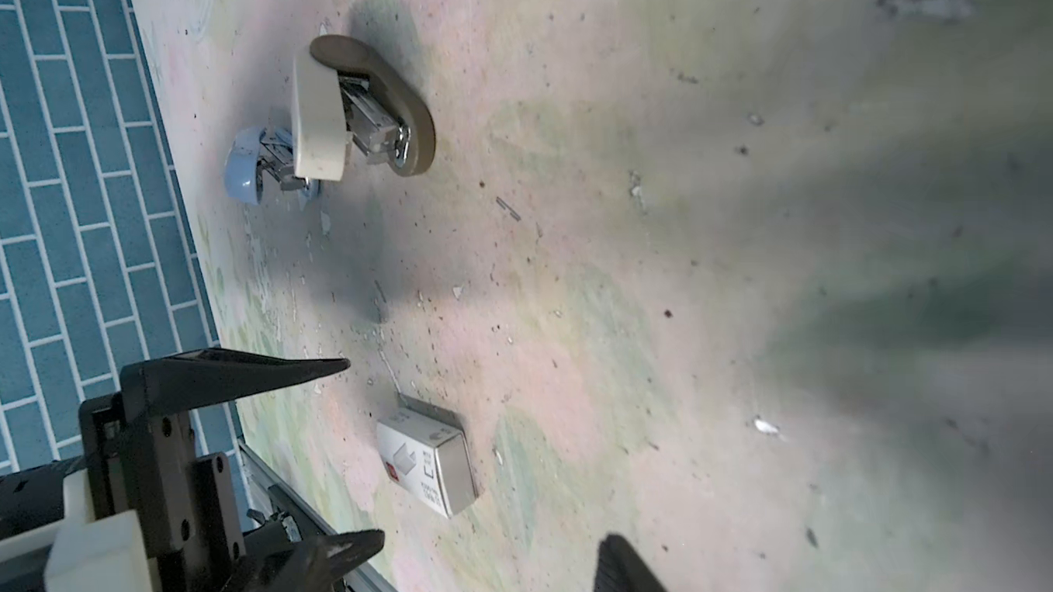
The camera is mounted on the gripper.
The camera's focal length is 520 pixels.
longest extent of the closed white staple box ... 6 cm.
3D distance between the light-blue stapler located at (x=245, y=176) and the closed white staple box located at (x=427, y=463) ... 17 cm.
